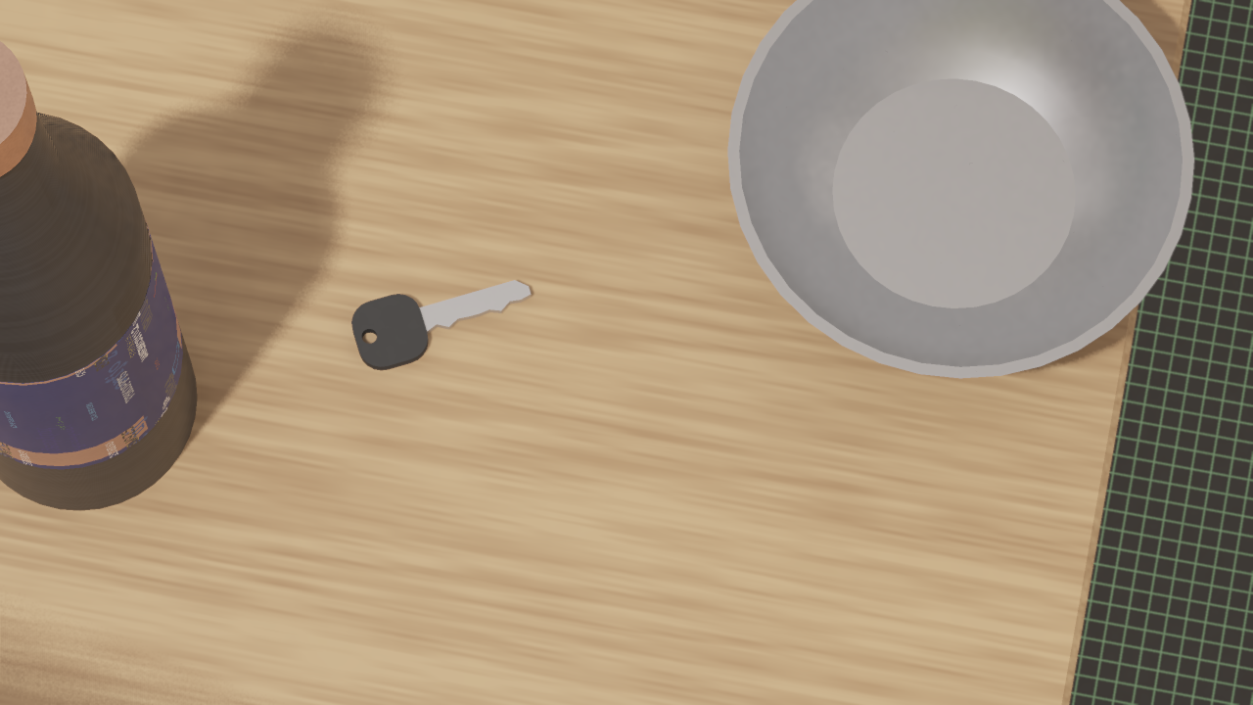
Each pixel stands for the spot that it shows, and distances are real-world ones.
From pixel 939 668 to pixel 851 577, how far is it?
0.108 feet

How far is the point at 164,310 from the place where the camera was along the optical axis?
3.797ft

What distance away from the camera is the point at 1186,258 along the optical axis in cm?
214.0

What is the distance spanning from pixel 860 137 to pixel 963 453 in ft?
0.294

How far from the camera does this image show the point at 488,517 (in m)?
1.228

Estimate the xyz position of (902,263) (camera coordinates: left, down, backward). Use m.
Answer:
(-0.072, -0.023, -1.243)

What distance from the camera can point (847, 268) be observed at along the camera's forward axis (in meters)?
1.240

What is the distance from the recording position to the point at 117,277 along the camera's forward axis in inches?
43.21

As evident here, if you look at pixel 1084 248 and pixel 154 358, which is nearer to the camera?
pixel 154 358

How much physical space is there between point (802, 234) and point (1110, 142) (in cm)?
8.5

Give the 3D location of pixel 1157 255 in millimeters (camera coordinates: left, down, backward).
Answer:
(-136, -25, -1212)

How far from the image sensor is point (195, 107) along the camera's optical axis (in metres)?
1.261

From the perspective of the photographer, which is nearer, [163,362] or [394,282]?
[163,362]

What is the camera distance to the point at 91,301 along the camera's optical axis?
1.093 metres

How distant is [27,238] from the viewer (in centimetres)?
106.6

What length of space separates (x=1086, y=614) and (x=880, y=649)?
0.887 meters
